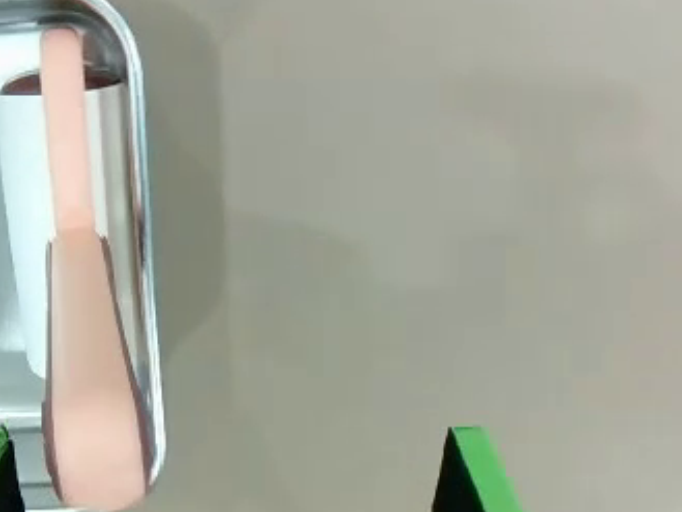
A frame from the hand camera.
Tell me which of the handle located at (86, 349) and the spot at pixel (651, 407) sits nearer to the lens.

The handle located at (86, 349) is nearer the lens.

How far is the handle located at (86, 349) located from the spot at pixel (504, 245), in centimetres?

roughly 19.9 cm

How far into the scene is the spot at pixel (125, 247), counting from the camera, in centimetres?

Maybe 22.7 cm.

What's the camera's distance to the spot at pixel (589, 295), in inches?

Depth: 13.0 in.

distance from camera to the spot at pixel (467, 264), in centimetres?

Around 31.2 cm.

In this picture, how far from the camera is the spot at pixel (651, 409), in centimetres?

Its depth is about 36.3 cm.

